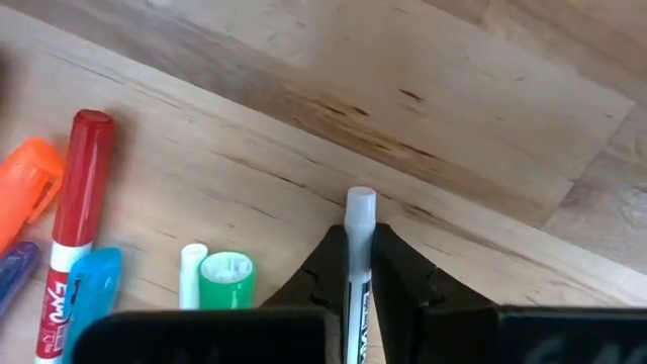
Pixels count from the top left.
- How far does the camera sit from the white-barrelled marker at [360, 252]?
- I'd estimate 9.8 centimeters.
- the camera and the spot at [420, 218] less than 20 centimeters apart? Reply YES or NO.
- YES
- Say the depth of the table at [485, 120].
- Around 8.8 centimeters.
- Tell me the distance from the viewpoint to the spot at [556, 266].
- Depth: 10.3 centimeters.
